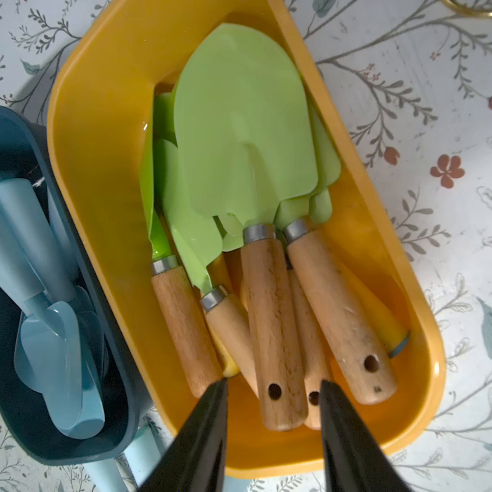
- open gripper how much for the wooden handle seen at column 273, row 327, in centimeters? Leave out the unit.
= 2.1
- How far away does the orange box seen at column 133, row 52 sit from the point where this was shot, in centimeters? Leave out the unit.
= 16.8
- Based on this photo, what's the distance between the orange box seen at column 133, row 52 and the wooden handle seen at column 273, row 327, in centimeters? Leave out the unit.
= 17.2
